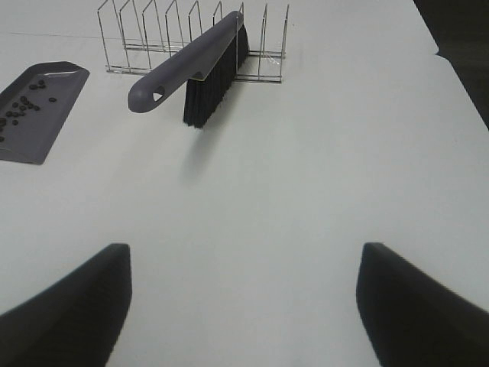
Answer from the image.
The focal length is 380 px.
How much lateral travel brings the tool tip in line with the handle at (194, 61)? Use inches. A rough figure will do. left by 2
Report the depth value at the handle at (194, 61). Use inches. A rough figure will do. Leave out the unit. 17
